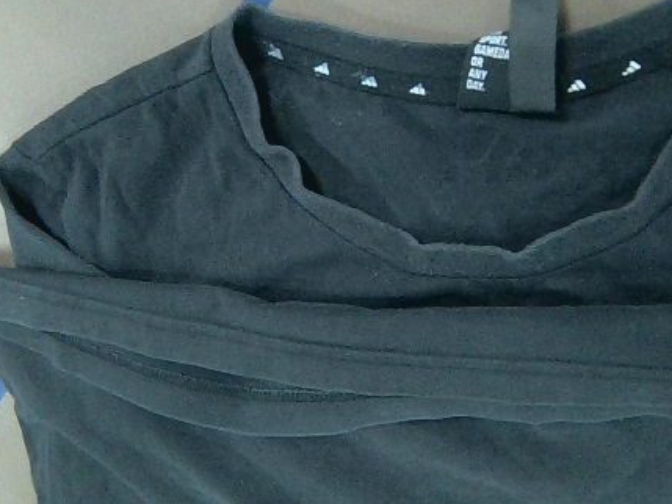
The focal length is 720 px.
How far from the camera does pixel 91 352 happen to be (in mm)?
387

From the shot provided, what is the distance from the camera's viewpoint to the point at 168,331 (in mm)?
362

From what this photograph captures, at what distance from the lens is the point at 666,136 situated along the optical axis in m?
0.264

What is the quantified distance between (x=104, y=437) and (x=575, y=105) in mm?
305

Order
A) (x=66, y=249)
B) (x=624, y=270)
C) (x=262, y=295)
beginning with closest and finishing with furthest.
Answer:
1. (x=624, y=270)
2. (x=262, y=295)
3. (x=66, y=249)

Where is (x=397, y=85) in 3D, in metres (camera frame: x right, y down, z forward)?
(0.024, -0.066, 0.284)

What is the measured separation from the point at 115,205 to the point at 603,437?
0.807 ft

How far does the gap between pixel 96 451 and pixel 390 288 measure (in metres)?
0.214

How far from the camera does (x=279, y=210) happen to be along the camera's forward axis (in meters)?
0.321

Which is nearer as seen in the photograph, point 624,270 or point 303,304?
point 624,270

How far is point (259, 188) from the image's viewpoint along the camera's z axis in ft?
1.052

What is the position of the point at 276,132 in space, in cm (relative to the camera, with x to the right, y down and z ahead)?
(-2.6, -5.1, 31.0)

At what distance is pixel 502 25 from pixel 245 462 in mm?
250

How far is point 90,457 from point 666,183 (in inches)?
13.29

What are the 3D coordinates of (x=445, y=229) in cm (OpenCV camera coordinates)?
(4.5, -0.9, 30.0)

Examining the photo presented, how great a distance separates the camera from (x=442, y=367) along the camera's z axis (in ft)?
1.040

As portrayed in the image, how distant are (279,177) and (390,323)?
0.081 meters

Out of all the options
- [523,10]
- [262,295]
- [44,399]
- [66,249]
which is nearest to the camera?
[523,10]

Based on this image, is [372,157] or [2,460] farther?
[2,460]

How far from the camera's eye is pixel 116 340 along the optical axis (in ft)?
1.218

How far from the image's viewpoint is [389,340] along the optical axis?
1.062 feet

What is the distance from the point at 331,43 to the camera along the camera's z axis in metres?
0.285

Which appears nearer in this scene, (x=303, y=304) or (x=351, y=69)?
(x=351, y=69)
